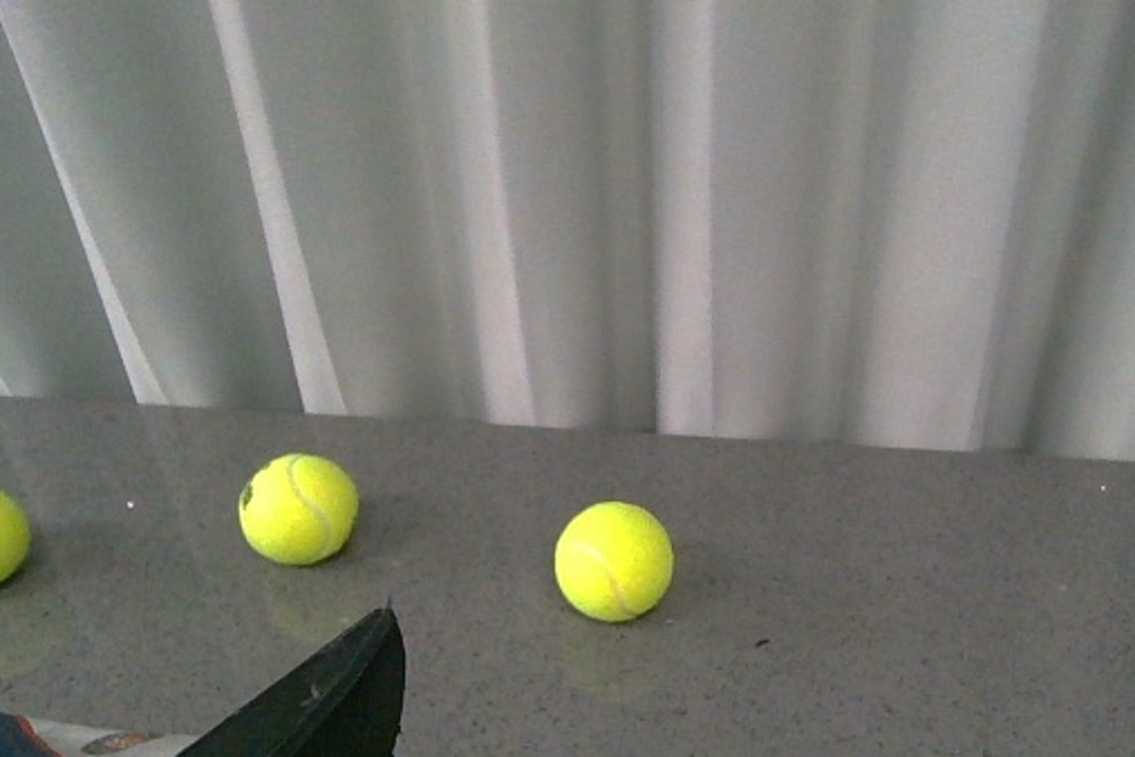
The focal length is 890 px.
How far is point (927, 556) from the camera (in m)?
0.580
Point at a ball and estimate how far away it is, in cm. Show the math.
Position in the image: (614, 547)
Edges: (614, 502), (614, 621)
Size in the image = 621 − 502 = 119 px
Real size ≈ 6.7 cm
Distance = focal length × real size / size in the image = 890 × 6.7 / 119 = 50.1 cm
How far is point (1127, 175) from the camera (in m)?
0.606
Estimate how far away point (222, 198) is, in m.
0.687
